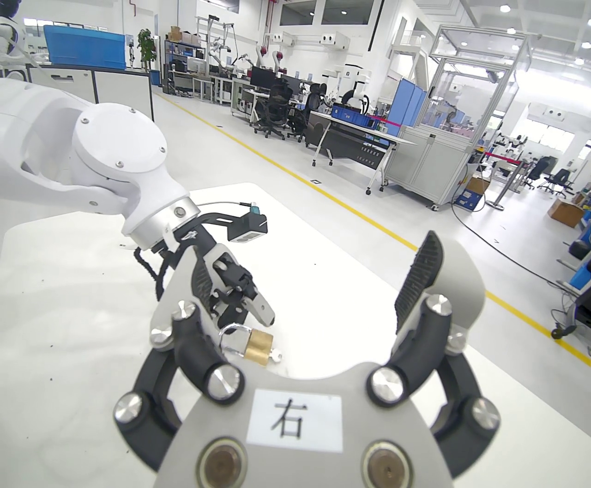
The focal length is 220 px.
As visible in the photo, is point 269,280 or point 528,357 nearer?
point 269,280

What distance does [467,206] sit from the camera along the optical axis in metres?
3.397

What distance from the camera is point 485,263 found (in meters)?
2.026

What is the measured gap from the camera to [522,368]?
3.700 ft

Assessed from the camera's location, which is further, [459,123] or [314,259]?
[459,123]

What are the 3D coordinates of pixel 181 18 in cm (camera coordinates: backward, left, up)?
(-513.6, 304.0, 554.1)

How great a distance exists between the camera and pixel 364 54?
18.013 ft

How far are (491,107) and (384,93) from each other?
4638mm

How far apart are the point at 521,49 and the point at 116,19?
7.584 m

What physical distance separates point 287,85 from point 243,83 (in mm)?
1085

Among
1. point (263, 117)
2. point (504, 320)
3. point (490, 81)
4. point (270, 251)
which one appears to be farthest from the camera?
point (263, 117)

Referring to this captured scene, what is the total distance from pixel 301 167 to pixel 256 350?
10.626 feet

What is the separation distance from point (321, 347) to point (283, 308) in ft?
0.291

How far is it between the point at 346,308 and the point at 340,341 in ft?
0.229

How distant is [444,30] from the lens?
8.328ft

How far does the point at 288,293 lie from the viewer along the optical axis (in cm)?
40.4

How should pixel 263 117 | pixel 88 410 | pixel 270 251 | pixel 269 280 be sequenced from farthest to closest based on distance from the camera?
pixel 263 117
pixel 270 251
pixel 269 280
pixel 88 410

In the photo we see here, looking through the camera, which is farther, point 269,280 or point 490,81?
point 490,81

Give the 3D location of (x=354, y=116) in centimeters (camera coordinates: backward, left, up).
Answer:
(-306.8, -79.4, 165.4)

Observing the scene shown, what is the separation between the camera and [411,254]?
1.907 m

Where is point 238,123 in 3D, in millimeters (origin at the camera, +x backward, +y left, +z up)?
(-4981, 1366, 2528)

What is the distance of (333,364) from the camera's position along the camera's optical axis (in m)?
0.313

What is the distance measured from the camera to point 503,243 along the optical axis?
252.2 centimetres
